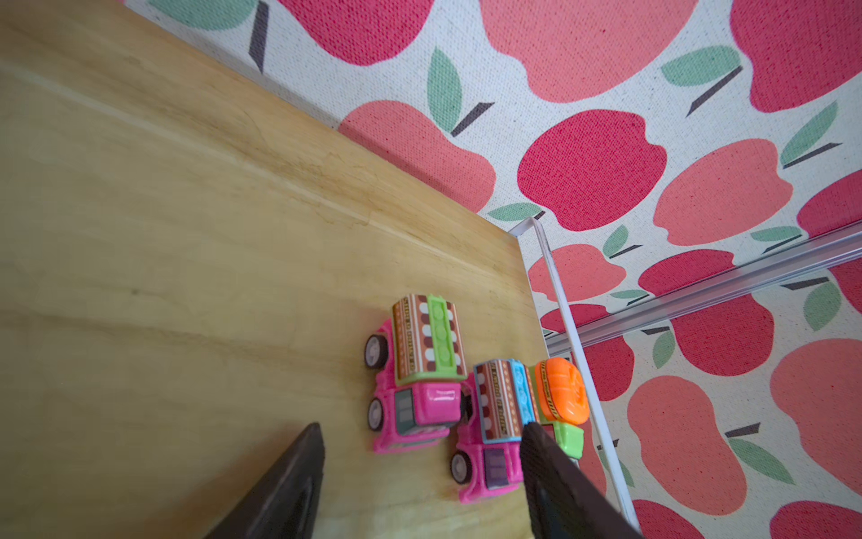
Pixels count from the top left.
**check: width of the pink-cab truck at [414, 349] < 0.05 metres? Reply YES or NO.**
YES

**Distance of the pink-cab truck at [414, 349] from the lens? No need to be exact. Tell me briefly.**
Roughly 0.11 metres from the viewpoint.

